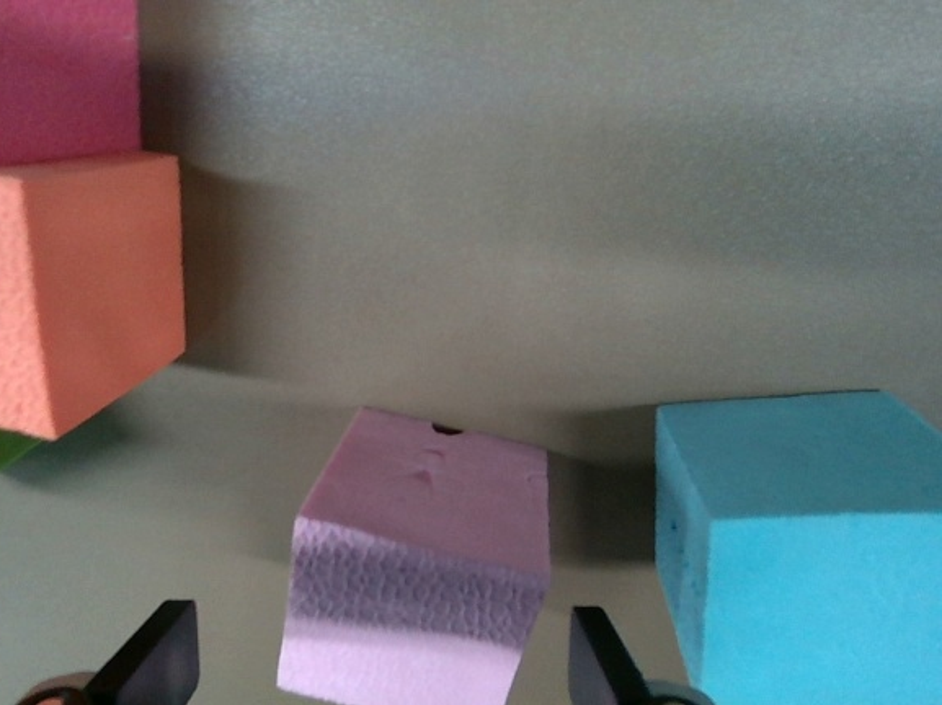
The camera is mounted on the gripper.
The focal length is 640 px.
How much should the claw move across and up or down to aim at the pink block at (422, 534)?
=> Slide 0.4 inches right and 1.2 inches up.
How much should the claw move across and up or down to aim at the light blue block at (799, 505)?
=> Slide 3.6 inches right and 1.6 inches up.
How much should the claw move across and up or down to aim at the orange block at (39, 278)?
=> Slide 2.8 inches left and 3.6 inches up.
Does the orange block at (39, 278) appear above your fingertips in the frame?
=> Yes.
